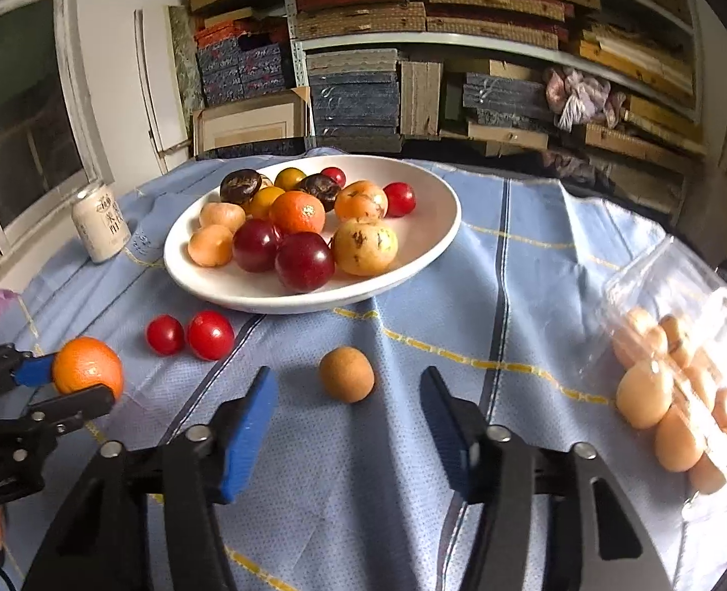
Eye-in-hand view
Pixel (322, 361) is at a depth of 15.2 centimeters.
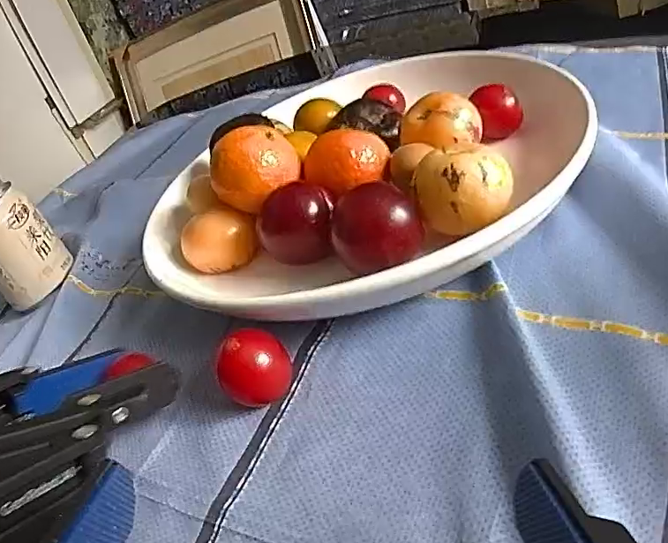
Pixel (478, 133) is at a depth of 27.0 centimeters.
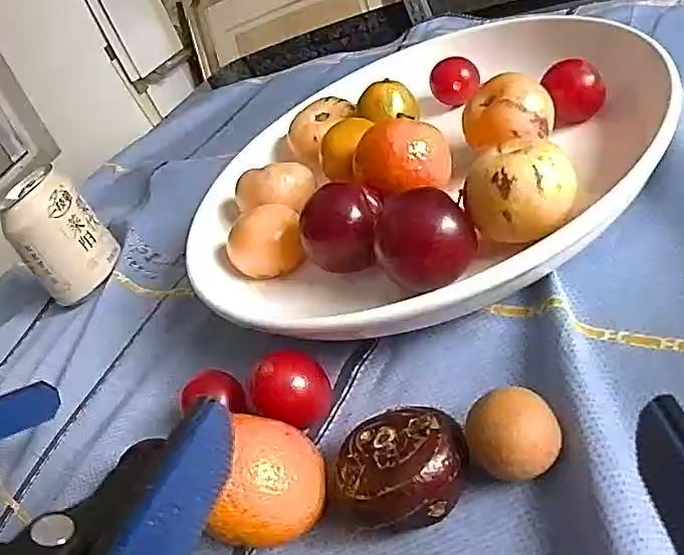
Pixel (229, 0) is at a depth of 149.2 centimeters.
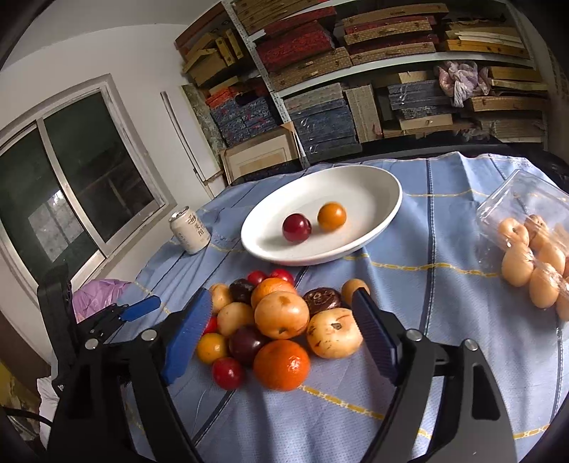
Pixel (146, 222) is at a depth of 126.5 centimeters.
